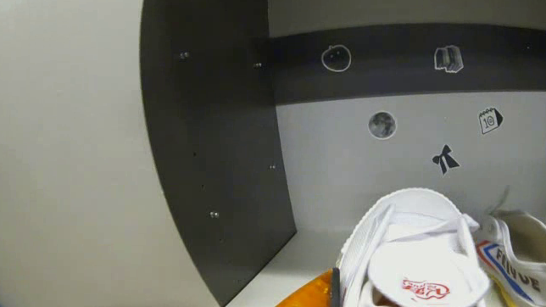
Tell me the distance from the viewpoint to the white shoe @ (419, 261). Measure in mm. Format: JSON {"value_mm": 109}
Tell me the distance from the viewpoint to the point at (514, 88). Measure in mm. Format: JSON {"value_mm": 253}
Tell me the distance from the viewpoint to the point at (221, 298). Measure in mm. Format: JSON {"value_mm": 219}
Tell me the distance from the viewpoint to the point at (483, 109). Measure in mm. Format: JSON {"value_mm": 280}
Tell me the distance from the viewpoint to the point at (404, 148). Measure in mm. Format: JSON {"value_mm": 337}
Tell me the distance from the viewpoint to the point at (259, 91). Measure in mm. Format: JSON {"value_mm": 341}
